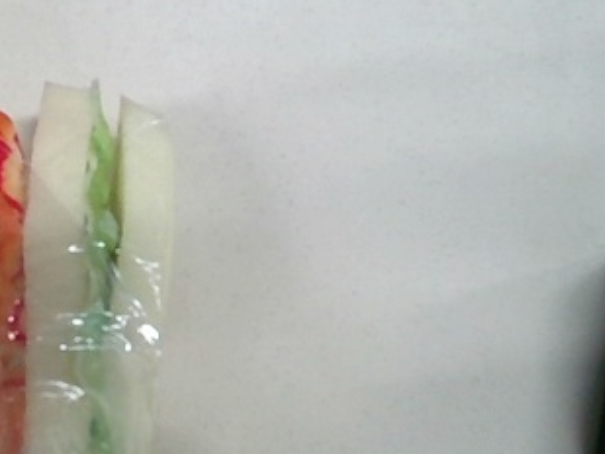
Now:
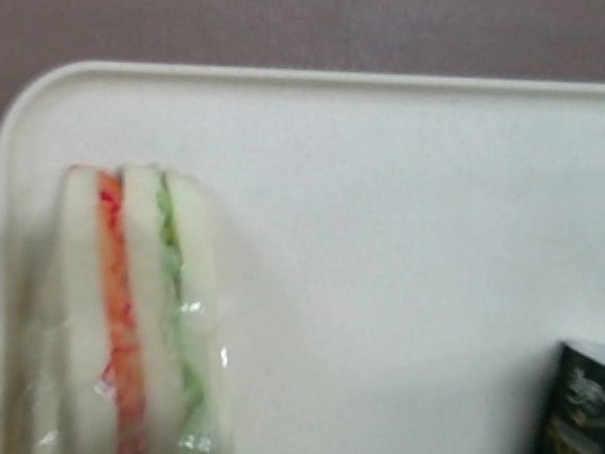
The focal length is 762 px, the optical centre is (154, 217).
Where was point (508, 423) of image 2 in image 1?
[569, 362]
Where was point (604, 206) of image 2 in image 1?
out of view
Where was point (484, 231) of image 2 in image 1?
[515, 116]
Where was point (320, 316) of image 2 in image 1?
[316, 250]
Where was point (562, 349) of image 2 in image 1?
out of view
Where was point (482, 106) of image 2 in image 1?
out of view
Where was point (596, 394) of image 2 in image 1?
out of view
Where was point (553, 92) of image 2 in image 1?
out of view
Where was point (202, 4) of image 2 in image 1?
out of view
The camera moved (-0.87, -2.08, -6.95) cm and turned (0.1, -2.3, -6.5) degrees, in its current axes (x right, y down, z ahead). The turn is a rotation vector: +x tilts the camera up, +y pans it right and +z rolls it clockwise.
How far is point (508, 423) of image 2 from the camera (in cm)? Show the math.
Match in image 1: (569, 362)
Lens distortion: small
Corrected for the turn = (569, 362) rotated by (-0.1, 2.3, 6.5) degrees = (590, 416)
Disparity in x = 590 - 508 = 82 px
Pixels from centre = 590 - 154 = 436 px
Depth = (focal length · move right - pixels from centre · move ahead) / disparity = (762 · (-0.87) - 436 · (-6.95)) / 82 = (-662.94 - (-3030.2)) / 82 = 2367.26 / 82 = 28.9 cm
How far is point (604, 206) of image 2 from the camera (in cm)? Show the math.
Match in image 1: out of view, so can't triangulate
Depth ≈ 27.6 cm
